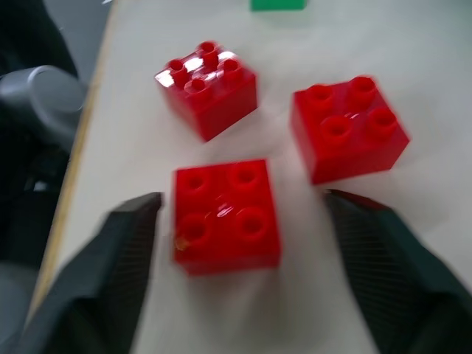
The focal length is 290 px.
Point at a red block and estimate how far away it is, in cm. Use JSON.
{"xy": [209, 88], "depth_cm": 11.3}
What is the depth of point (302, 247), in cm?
10.2
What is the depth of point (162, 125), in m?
0.140
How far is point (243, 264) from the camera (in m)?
0.090
